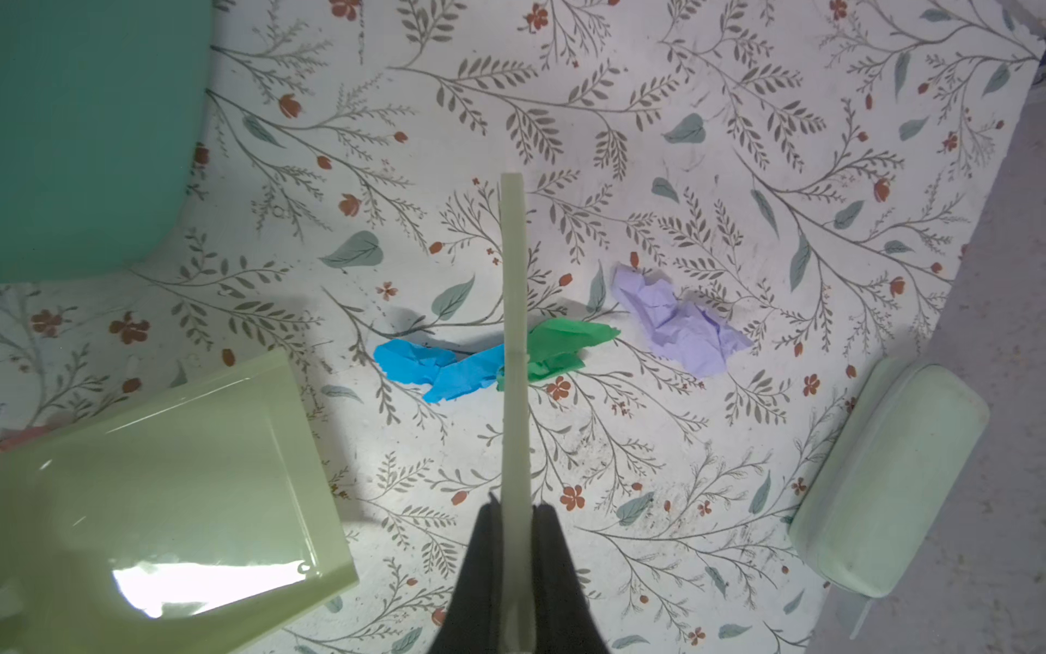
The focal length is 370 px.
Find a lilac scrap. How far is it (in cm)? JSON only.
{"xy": [692, 339], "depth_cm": 24.4}
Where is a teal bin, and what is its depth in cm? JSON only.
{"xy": [107, 64], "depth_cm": 12.6}
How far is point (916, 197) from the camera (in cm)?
29.0
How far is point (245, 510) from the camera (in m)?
0.20
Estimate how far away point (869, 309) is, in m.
0.29
